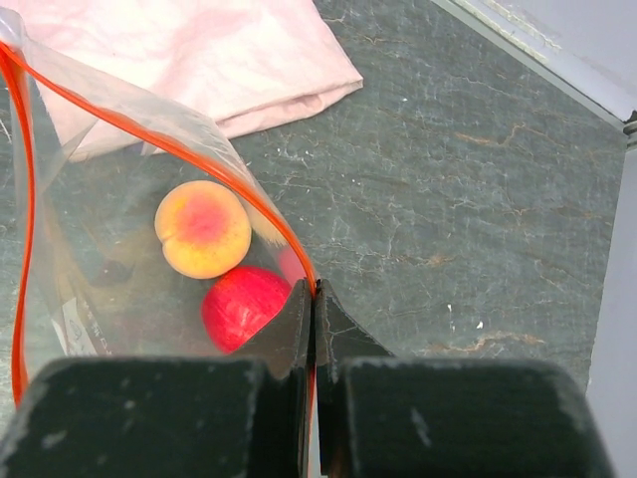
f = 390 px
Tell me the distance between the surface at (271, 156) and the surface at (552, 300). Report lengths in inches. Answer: 15.9 in
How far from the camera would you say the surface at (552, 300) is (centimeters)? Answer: 50.4 cm
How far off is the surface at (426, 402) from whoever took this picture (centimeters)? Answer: 3.2 cm
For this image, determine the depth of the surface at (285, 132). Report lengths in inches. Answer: 16.5 in
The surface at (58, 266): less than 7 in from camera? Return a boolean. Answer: false
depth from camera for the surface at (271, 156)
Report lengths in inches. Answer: 16.2 in
